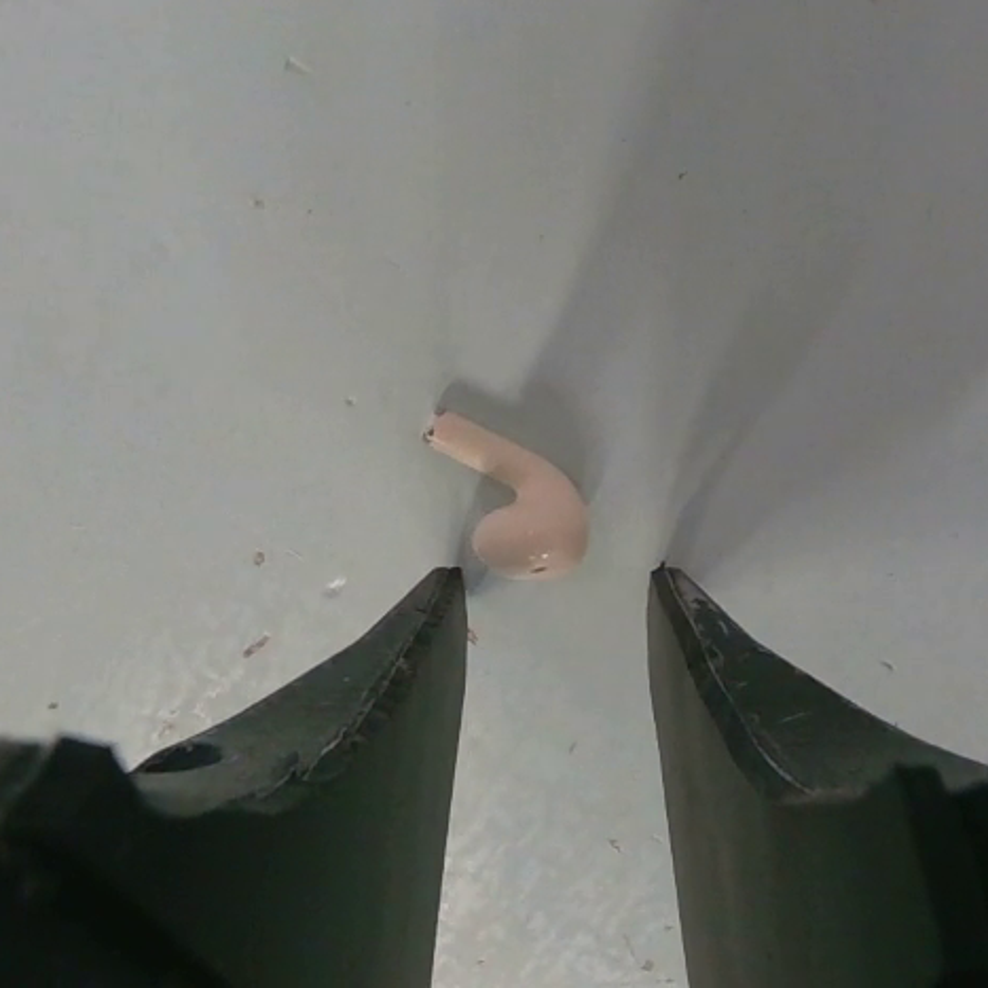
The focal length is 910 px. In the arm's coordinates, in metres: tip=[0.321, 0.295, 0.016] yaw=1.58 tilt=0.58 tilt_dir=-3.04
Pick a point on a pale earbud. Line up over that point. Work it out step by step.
Pale earbud: pixel (529, 542)
Where the gripper would land: (557, 582)
Gap right in the image ≈ -0.005 m
Gap up in the image ≈ 0.008 m
Image right, in the arm's axes = (cos(yaw), sin(yaw)) = (cos(1.58), sin(1.58)) = (-0.009, 1.000)
Image up, in the arm's axes = (-sin(yaw), cos(yaw)) = (-1.000, -0.009)
Move = gap right × image right + gap up × image up = -0.005 × (-0.009, 1.000) + 0.008 × (-1.000, -0.009) = (-0.008, -0.005) m
Target = tip + move = (0.321, 0.295) + (-0.008, -0.005) = (0.313, 0.290) m
Length of the move = √((-0.008)² + (-0.005)²) = 0.009 m
Already lined up (within 0.02 m)? 0.009 < 0.02, so yes
